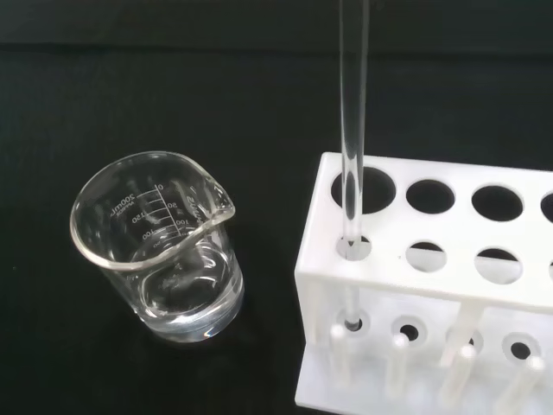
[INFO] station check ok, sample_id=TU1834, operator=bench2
> Roughly how far is point x=45, y=303 from the white test tube rack at x=449, y=277 in the actual scene? No need to be exact. Tell me briefly.
~25cm
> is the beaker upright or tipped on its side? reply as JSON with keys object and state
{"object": "beaker", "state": "upright"}
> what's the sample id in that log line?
The sample id is TU1834.
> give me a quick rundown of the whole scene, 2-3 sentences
A clear glass beaker with white volume markings sits on a black surface at the left. On the right is a white rack with rows of round holes and a row of pegs, and a long thin piece of glass stands in one of its holes.
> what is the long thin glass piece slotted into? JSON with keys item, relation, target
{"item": "long thin glass piece", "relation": "in", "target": "white rack"}
> How far away from the viewer does the white test tube rack at x=449, y=277 sit? No need to be exact. Tell me briefly.
I'd say 22cm.
